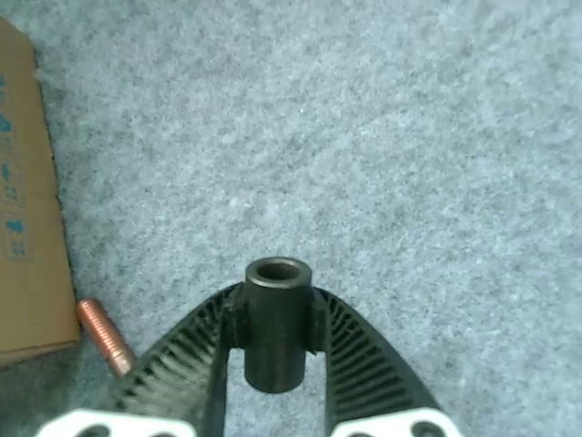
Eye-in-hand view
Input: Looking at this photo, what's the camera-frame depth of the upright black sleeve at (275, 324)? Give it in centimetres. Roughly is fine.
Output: 11 cm
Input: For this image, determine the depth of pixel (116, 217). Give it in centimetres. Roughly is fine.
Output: 18 cm
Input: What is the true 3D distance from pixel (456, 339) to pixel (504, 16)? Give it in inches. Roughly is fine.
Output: 5 in
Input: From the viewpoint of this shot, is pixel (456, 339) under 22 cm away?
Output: yes
